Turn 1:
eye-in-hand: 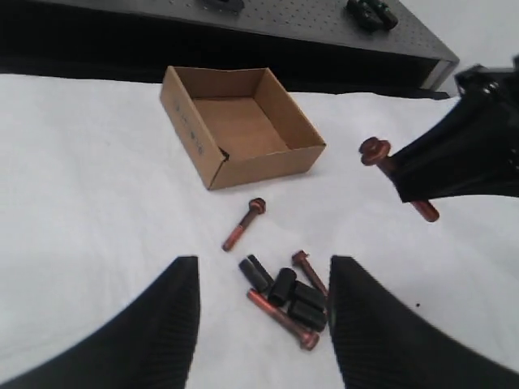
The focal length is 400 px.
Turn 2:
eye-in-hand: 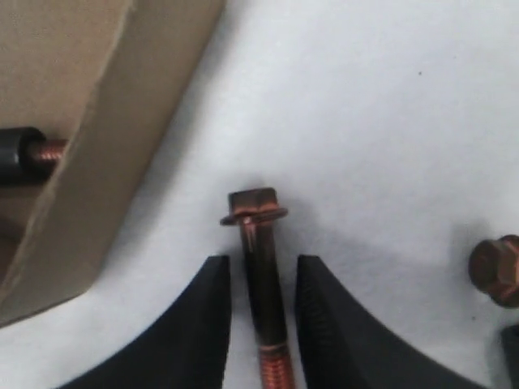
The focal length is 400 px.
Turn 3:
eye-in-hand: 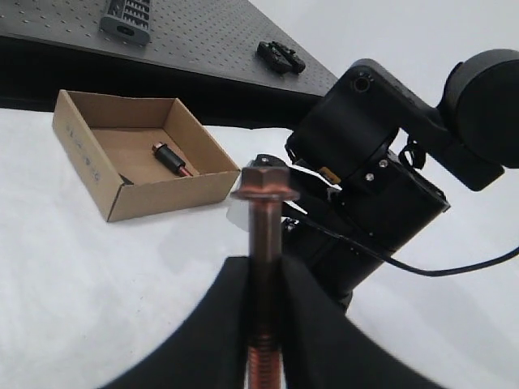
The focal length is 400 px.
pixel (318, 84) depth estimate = 34.6 inches
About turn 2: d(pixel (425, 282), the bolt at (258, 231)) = 2.2 inches
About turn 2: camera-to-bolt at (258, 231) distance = 4.6 inches
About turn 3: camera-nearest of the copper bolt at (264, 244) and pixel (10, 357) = the copper bolt at (264, 244)
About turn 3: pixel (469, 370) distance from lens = 17.7 inches
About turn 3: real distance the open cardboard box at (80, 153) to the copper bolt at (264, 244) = 13.5 inches
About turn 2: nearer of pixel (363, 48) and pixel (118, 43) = pixel (118, 43)
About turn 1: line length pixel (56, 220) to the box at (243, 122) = 10.4 inches
